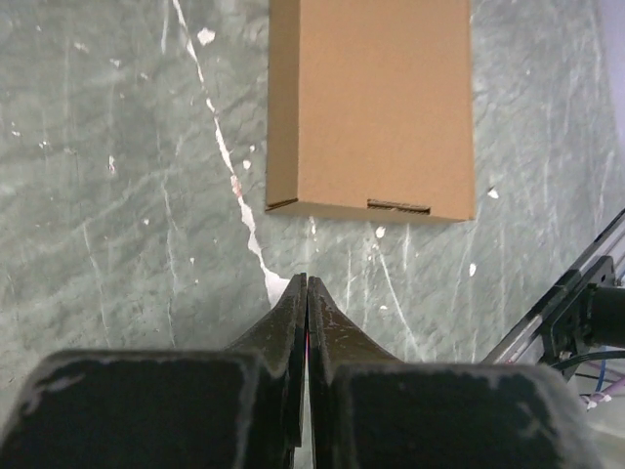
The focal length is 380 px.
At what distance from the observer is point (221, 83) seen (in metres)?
0.176

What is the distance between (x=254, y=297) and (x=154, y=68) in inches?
4.30

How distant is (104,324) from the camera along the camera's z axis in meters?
0.145

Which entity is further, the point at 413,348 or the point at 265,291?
the point at 413,348

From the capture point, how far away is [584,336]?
0.400 metres

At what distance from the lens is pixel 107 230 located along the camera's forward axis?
14.6 cm

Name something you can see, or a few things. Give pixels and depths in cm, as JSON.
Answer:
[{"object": "box", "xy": [371, 108], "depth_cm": 19.0}]

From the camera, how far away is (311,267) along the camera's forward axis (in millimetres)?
204

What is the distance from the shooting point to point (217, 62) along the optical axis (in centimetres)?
17.6

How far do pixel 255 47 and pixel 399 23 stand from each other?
0.262 feet

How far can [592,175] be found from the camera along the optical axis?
18.38 inches

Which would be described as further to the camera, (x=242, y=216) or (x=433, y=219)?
(x=433, y=219)

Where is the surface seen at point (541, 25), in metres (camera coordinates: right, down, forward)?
(0.238, -0.219, 0.392)

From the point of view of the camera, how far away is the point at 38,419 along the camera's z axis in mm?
36

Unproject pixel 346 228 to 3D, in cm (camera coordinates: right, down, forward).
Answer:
(2.0, -0.5, 22.0)

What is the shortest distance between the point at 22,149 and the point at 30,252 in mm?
36

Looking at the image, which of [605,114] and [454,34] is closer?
[454,34]

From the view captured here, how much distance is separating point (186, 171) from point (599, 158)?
1.751 feet
